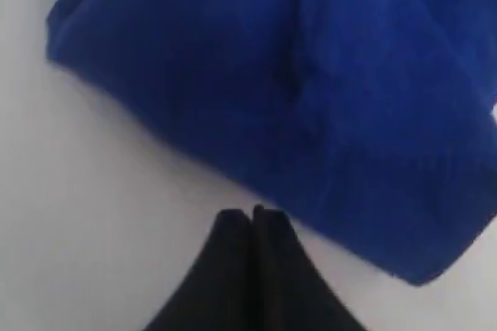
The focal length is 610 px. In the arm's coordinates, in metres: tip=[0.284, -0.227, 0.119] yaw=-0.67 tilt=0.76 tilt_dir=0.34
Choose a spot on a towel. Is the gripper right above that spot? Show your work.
Towel: at (282, 32)
Where the gripper would land: (109, 256)
Offset right in the image ≈ 0.057 m
Offset up in the image ≈ 0.085 m
Image right, in the arm's axes = (cos(yaw), sin(yaw)) = (cos(-0.67), sin(-0.67)) = (0.784, -0.621)
Image up, in the arm's axes = (-sin(yaw), cos(yaw)) = (0.621, 0.784)
Move = offset right × image right + offset up × image up = 0.057 × (0.784, -0.621) + 0.085 × (0.621, 0.784) = (0.097, 0.031) m
Target = tip + move = (0.284, -0.227) + (0.097, 0.031) = (0.381, -0.196) m
Length of the move = √(0.097² + 0.031²) = 0.102 m
Lined up (within 0.02 m)? 0.102 ≥ 0.02, so no
